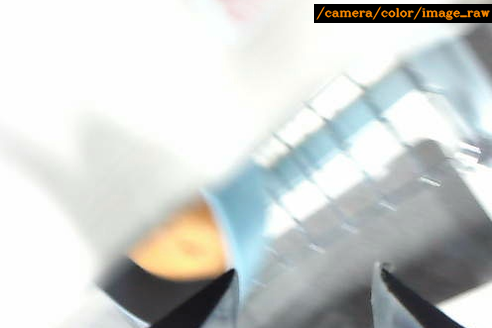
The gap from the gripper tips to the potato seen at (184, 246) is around 8 centimetres.
